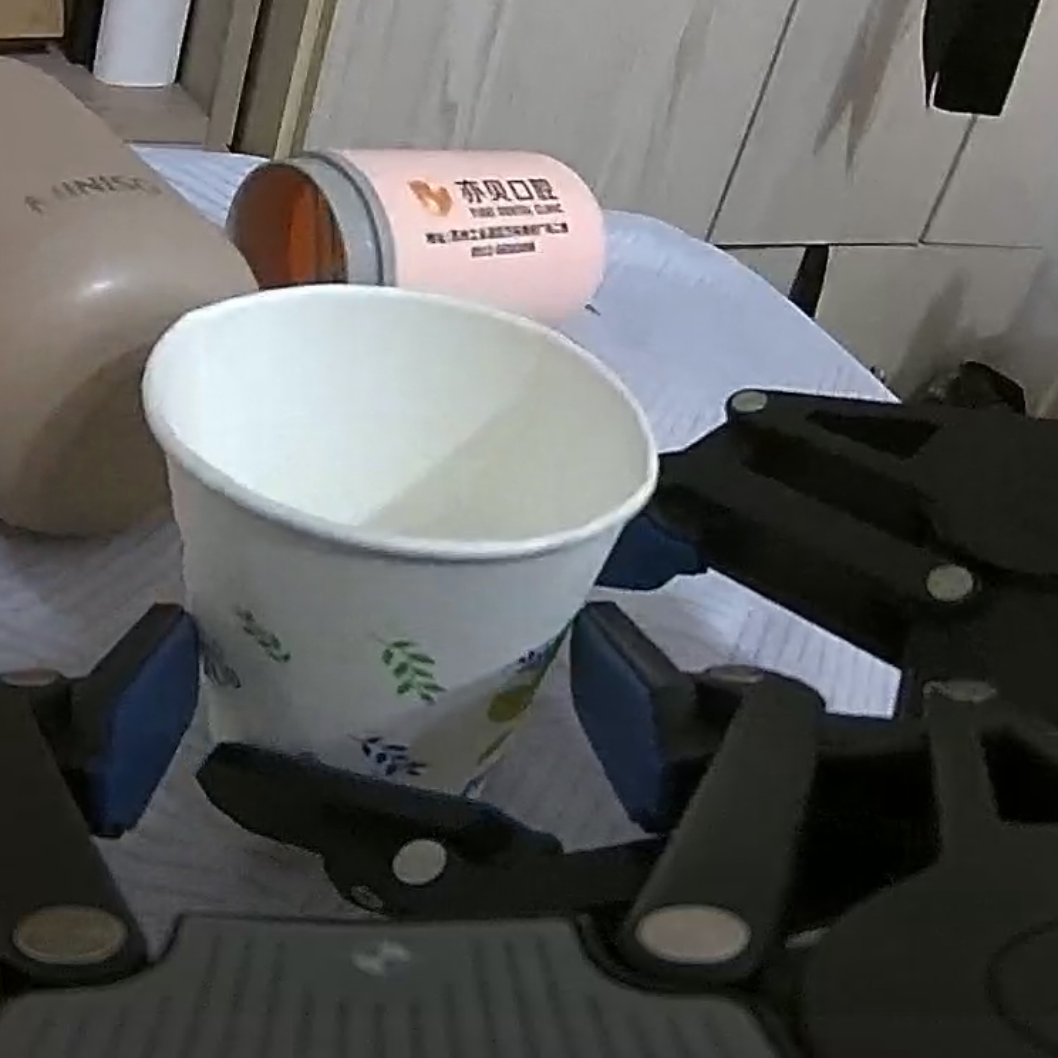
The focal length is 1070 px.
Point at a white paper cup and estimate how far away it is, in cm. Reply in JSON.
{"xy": [404, 481], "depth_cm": 17.2}
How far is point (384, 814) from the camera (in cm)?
13.4
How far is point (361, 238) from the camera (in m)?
0.262
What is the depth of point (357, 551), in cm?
11.8
